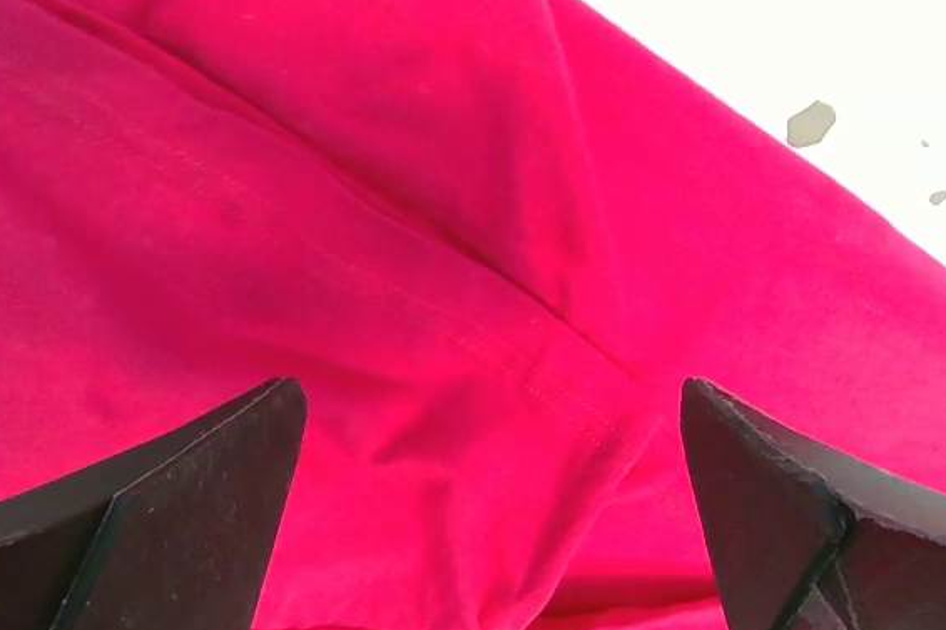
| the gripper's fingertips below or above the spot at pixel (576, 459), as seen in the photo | above |
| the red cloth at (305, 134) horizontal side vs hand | left |
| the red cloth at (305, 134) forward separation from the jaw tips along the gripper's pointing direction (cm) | 5.8 |
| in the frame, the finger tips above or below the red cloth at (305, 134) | below |
